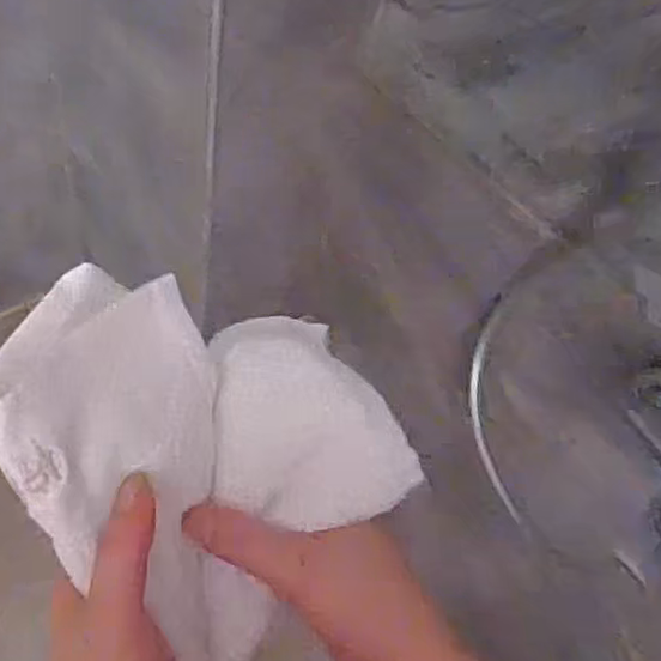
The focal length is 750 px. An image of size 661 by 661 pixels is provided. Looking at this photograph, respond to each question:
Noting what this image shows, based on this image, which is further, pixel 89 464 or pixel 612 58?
pixel 612 58

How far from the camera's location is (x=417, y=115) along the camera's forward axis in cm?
84.0

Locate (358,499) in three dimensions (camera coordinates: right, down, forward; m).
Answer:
(0.010, 0.074, 0.362)

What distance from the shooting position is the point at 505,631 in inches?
41.86

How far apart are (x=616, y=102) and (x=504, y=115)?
0.382ft

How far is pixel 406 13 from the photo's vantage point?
0.785 meters

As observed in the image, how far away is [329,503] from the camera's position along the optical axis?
364 mm

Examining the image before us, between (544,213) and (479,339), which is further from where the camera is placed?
(479,339)

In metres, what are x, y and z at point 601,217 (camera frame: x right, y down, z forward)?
(0.242, -0.110, 0.735)

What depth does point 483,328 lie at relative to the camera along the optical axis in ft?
2.988

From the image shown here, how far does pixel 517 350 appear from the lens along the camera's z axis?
2.907 ft

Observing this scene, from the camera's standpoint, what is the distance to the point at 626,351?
2.552 feet

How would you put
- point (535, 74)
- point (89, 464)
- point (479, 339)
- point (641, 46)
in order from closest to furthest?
point (89, 464) → point (641, 46) → point (535, 74) → point (479, 339)

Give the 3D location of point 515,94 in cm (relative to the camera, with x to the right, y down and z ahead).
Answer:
(17.5, -23.4, 74.5)

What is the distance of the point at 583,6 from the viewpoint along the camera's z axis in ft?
2.160

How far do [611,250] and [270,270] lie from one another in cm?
46.3

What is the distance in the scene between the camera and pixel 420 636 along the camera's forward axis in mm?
360

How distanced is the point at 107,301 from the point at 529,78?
0.541 metres

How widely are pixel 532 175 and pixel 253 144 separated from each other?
35.4 centimetres

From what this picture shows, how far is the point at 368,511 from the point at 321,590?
4.2cm

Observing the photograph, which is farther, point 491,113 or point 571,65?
point 491,113

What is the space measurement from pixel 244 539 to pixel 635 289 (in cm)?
51.2

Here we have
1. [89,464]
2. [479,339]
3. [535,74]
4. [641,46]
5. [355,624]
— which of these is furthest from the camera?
[479,339]
